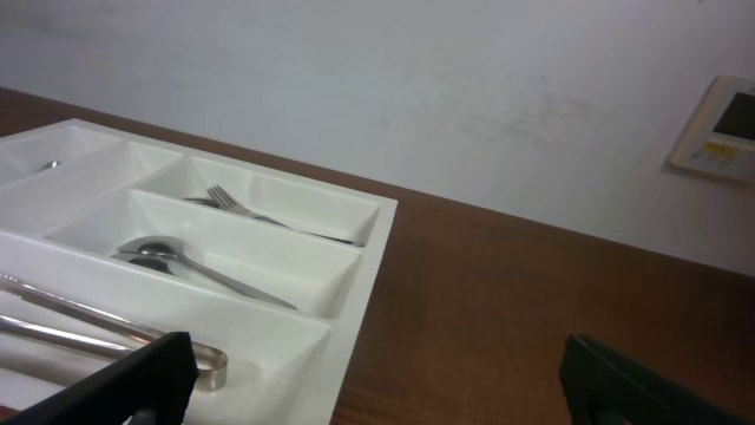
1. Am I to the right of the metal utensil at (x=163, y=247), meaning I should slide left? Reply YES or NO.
YES
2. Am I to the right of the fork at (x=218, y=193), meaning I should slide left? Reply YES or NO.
YES
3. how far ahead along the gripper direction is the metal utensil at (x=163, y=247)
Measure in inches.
Close to 9.7 in.
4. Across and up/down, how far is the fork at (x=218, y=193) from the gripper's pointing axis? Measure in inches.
The alignment correction needed for the fork at (x=218, y=193) in the gripper's own frame is 7.7 in to the left and 4.1 in down.
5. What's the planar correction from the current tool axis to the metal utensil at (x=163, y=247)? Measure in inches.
The gripper should go 8.1 in to the left and 4.5 in down.
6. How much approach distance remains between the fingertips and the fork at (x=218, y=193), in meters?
That'd be 0.368 m.
